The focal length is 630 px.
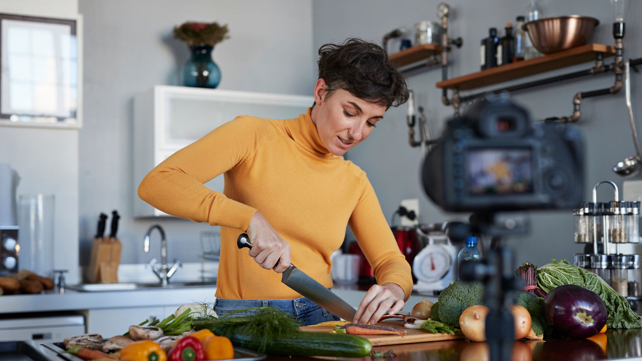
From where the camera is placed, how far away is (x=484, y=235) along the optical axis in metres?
0.57

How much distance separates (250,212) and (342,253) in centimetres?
236

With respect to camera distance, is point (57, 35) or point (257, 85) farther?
point (257, 85)

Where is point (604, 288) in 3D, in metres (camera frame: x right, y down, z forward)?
(0.66, 0.25, 1.47)

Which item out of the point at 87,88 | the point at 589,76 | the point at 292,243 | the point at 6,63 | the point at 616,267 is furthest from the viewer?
the point at 87,88

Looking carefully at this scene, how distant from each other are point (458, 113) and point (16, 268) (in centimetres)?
210

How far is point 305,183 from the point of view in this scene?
5.04ft

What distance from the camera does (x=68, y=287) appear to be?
2.93m

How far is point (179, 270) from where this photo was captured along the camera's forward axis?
11.9 feet

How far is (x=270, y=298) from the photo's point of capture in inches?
58.2

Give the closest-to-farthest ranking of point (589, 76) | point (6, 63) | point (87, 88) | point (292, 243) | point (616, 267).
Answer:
point (292, 243)
point (616, 267)
point (589, 76)
point (6, 63)
point (87, 88)

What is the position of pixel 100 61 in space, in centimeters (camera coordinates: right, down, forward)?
(-124, -67, 355)

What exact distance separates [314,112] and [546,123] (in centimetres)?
104

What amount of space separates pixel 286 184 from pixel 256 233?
28cm

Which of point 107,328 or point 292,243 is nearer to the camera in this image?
point 292,243

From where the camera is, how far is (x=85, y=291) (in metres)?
2.70

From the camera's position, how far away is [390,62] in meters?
1.49

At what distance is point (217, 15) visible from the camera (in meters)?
3.87

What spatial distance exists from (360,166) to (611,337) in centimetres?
248

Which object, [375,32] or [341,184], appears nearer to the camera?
[341,184]

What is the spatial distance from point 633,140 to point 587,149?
0.18 metres

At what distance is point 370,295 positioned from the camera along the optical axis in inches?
52.9

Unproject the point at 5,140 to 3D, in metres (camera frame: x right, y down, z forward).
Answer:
(-1.50, -0.19, 3.00)
